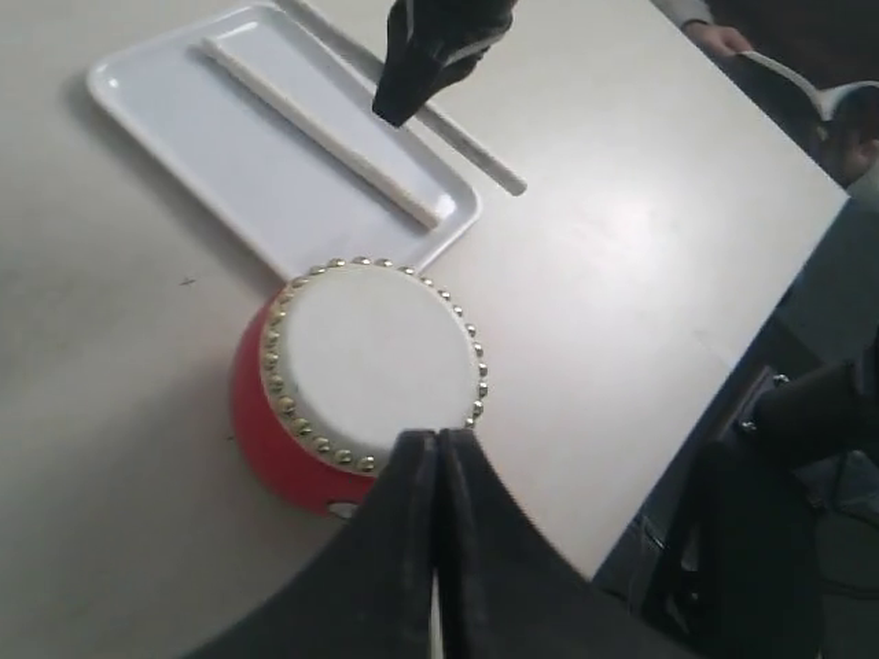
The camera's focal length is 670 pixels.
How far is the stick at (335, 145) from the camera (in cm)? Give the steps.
Actual size ~ 22.9 cm
Opposite edges: (203, 42), (437, 225)
Size in pixels = sqrt((437 - 203)**2 + (225 - 42)**2) = 297 px
Distance = focal length * actual size / size in pixels = 670 * 22.9 / 297 = 51.7 cm
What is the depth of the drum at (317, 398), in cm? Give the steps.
Actual size ~ 13.8 cm
Opposite edges: (243, 453), (452, 302)
Size in pixels = sqrt((452 - 243)**2 + (453 - 302)**2) = 258 px
Distance = focal length * actual size / size in pixels = 670 * 13.8 / 258 = 35.8 cm
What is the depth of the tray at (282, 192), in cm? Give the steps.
Actual size ~ 25.5 cm
Opposite edges: (168, 33), (412, 265)
Size in pixels = sqrt((412 - 168)**2 + (265 - 33)**2) = 337 px
Distance = focal length * actual size / size in pixels = 670 * 25.5 / 337 = 50.7 cm
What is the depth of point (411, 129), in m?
0.578
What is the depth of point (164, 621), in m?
0.345
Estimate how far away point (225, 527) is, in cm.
37.6
